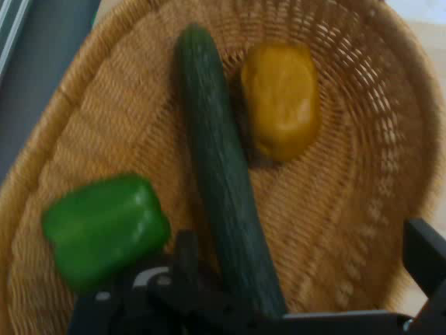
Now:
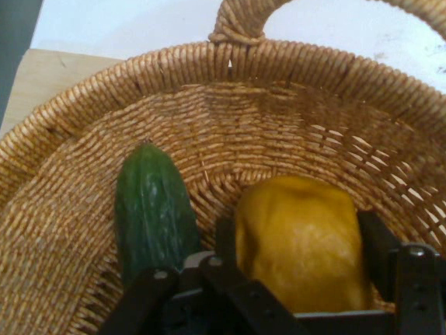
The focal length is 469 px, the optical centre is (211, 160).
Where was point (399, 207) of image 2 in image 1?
[342, 66]
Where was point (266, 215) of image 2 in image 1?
[267, 51]
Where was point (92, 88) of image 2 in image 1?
out of view
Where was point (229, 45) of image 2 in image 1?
out of view
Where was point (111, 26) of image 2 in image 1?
out of view
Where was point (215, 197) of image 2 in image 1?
[232, 64]
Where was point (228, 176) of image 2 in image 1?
[241, 52]
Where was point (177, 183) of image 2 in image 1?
[213, 45]
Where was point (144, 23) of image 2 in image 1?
out of view
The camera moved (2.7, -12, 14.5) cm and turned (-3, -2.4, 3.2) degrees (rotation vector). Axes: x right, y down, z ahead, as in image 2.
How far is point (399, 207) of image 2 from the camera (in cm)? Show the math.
In image 1: (342, 66)
Lens distortion: small
Corrected for the turn = (342, 66) rotated by (3, 2.4, -3.2) degrees = (359, 31)
Parallax in y = 31 − 207 = -176 px
Pixels from centre = 31 − 160 = -129 px
Depth = (focal length × move down − pixels from centre × move ahead) ÷ parallax = (469 × (-12) − (-129) × 14.5) ÷ (-176) = (-5628 − (-1870.5)) ÷ (-176) = -3757.5 ÷ (-176) = 21.3 cm
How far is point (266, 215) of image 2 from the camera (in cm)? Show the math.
In image 1: (267, 51)
Lens distortion: small
Corrected for the turn = (267, 51) rotated by (3, 2.4, -3.2) degrees = (281, 20)
Parallax in y = 20 − 215 = -195 px
Pixels from centre = 20 − 160 = -140 px
Depth = (focal length × move down − pixels from centre × move ahead) ÷ parallax = (469 × (-12) − (-140) × 14.5) ÷ (-195) = (-5628 − (-2030)) ÷ (-195) = -3598 ÷ (-195) = 18.5 cm
